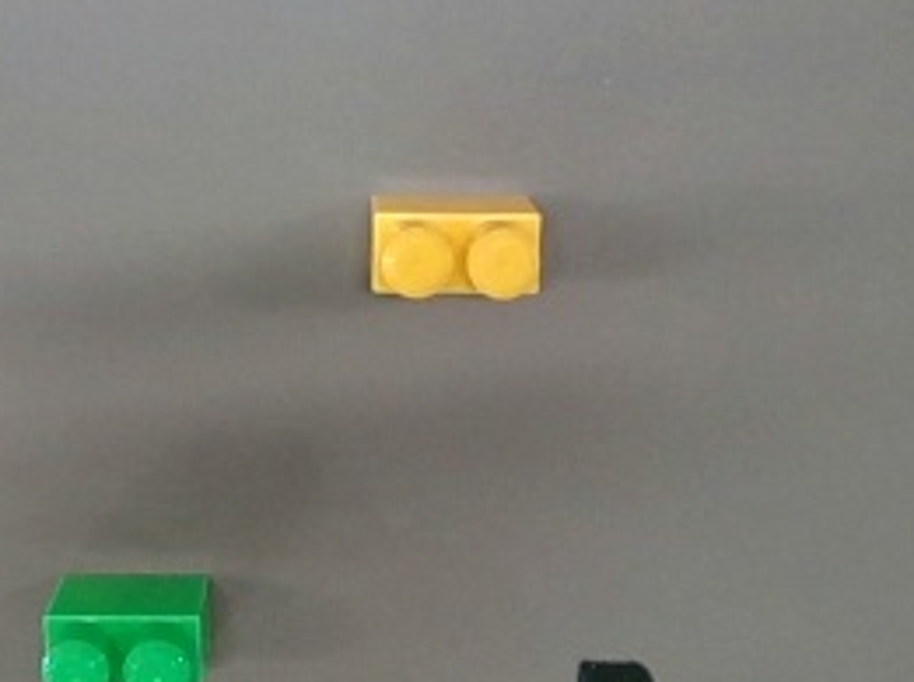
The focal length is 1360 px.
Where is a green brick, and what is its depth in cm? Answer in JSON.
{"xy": [134, 638], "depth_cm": 53.3}
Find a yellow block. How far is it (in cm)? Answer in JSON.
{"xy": [457, 250], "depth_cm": 50.2}
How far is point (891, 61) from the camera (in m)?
0.52
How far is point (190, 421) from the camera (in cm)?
55.9
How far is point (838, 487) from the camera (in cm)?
55.5
